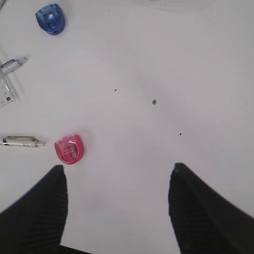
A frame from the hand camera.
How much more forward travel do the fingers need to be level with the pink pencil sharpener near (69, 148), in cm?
Approximately 22.1 cm

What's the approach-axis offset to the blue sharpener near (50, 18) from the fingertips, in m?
Approximately 0.305 m

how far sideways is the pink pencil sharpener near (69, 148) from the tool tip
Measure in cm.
6.3 cm to the left

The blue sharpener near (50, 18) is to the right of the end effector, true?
No

